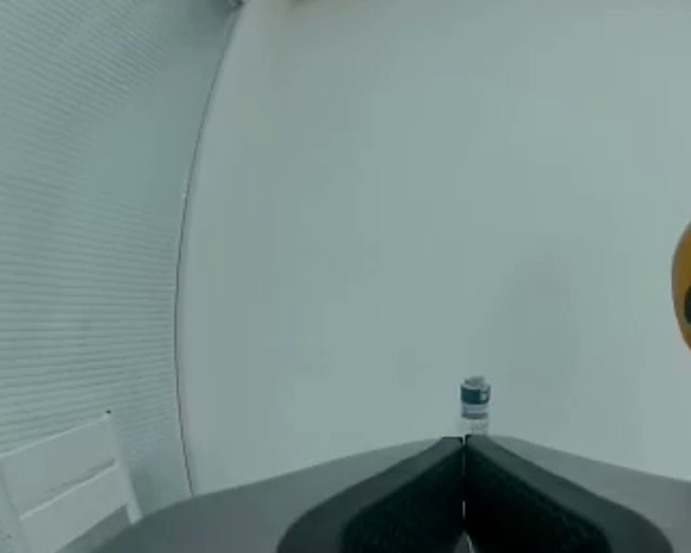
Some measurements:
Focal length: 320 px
What is the depth value of the spot at pixel [661, 100]? Report lengths in cm. Number only. Answer: 64.4
Tell me the distance between the spot at pixel [661, 100] and the spot at pixel [328, 29]. Report lengths in cm. Number only. Answer: 145.9
please estimate depth for the spot at pixel [550, 181]
Report lengths in cm. Number only. Answer: 83.9
From this vantage point, how far off is the spot at pixel [562, 39]? Report lengths in cm. Number only. Answer: 83.1
What distance is the spot at pixel [470, 244] from the camera at? Report lengths in cm. Number only. Answer: 95.7
Which is farther out, the spot at pixel [627, 89] or the spot at pixel [328, 29]? Answer: spot at pixel [328, 29]
how far is the spot at pixel [345, 302] from the spot at pixel [562, 39] in real life
Report lengths in cm. Number only. Answer: 125.5
